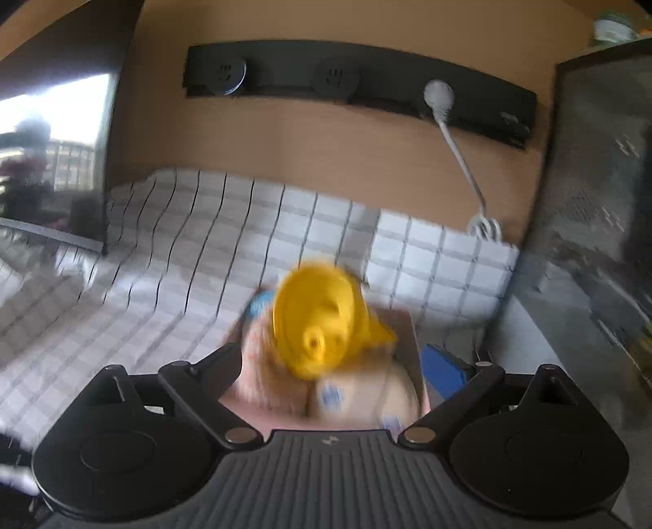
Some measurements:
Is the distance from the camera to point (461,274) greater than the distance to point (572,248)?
Yes
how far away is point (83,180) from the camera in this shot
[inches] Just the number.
11.7
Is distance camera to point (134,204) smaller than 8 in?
No
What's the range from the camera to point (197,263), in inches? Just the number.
16.0
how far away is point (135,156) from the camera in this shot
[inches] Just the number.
16.2
